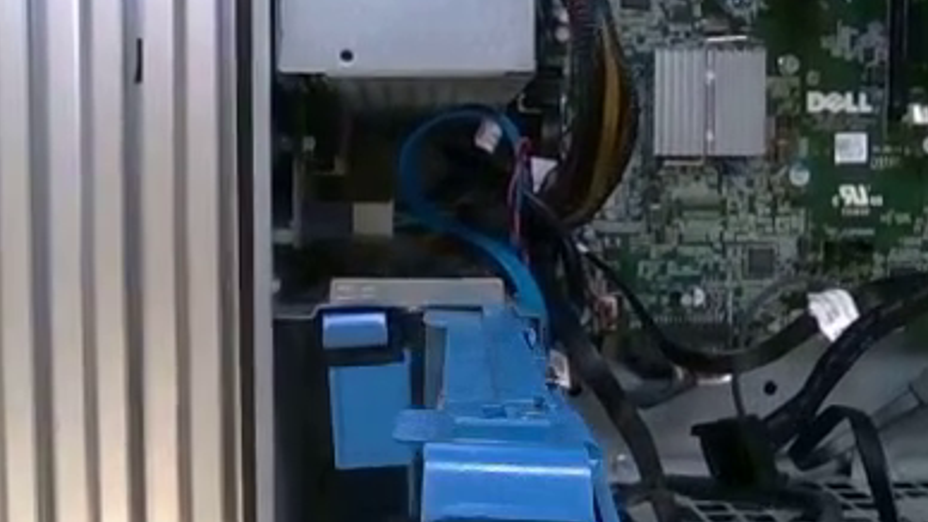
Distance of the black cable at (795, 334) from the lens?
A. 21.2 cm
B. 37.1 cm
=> B.
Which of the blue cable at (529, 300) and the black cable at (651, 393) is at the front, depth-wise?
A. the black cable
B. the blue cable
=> B.
